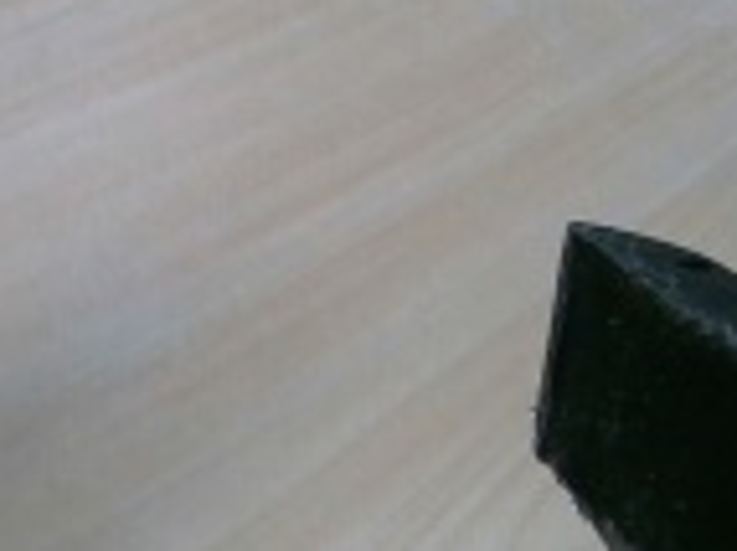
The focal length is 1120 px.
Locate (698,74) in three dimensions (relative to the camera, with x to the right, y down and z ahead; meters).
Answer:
(0.084, -0.054, 0.324)

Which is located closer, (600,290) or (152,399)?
(600,290)

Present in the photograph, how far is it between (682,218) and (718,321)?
8.37 inches

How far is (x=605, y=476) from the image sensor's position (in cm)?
9.7

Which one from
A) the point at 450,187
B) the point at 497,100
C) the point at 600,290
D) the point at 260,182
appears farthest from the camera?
the point at 497,100

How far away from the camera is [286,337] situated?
0.216 meters

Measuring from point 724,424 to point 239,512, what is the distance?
12.4cm

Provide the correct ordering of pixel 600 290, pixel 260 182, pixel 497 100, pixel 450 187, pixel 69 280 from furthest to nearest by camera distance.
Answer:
pixel 497 100 → pixel 450 187 → pixel 260 182 → pixel 69 280 → pixel 600 290

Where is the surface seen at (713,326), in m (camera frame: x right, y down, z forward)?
(0.023, 0.003, 0.087)

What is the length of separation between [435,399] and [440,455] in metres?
0.011

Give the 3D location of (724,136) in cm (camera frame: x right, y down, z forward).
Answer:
(8.8, -3.7, 31.7)

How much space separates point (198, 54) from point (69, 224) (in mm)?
53

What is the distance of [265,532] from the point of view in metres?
0.197

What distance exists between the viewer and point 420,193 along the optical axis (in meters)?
0.250

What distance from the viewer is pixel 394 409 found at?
22.3 cm

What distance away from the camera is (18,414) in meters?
0.180

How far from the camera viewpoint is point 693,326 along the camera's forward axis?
0.288 ft

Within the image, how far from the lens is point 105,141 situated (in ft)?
0.691

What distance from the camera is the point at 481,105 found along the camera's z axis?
27.3cm

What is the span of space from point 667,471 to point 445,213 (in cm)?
16.5

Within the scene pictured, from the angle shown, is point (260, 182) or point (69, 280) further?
point (260, 182)

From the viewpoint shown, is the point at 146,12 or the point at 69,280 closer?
the point at 69,280

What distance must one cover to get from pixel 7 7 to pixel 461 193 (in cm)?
10.7
